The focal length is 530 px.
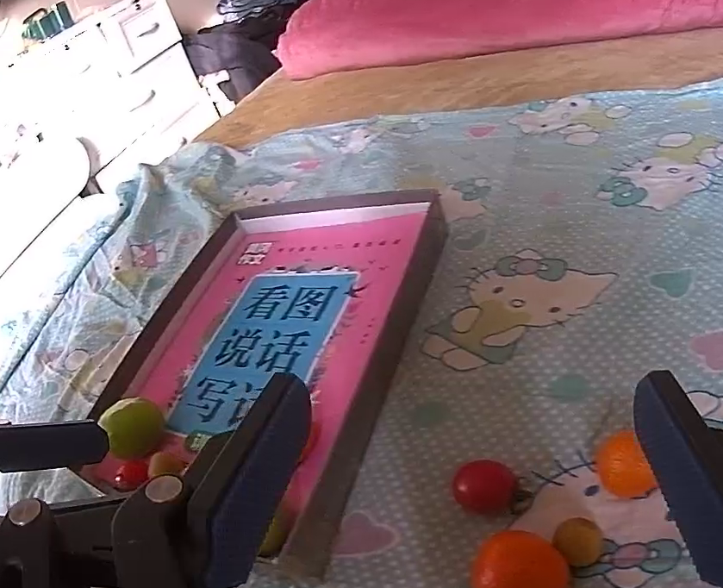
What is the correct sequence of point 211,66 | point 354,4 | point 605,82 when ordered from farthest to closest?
1. point 211,66
2. point 354,4
3. point 605,82

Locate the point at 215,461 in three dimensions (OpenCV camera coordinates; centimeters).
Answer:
(-2.7, 3.0, 9.1)

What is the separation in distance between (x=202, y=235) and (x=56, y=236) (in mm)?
888

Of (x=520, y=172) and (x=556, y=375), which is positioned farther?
(x=520, y=172)

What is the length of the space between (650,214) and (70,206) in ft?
4.61

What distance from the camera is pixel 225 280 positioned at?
0.49m

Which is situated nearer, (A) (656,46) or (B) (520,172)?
(B) (520,172)

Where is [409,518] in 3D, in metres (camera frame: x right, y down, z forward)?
(0.021, 0.119, 0.262)

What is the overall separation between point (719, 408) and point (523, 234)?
206mm

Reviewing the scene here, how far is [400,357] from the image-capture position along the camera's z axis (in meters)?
0.34

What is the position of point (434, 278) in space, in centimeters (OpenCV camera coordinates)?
(5.5, -1.1, 39.3)

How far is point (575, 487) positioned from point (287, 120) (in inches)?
27.15

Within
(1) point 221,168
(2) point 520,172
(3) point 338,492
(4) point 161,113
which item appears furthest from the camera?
(4) point 161,113

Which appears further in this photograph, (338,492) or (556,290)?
(556,290)

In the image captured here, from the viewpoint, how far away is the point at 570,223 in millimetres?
377

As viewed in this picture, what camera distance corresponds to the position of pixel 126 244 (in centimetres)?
60.2

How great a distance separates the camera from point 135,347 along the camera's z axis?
0.42 m

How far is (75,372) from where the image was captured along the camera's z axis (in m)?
0.48

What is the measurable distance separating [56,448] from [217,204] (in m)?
0.47

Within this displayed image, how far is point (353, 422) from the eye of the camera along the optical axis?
293 millimetres

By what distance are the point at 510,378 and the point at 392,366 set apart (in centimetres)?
7.6

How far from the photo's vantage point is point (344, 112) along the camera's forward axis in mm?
706

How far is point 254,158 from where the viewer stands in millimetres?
686
